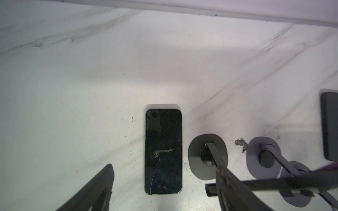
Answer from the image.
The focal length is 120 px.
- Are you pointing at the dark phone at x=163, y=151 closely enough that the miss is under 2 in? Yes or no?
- No.
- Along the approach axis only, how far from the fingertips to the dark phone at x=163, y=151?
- Something like 102 mm.
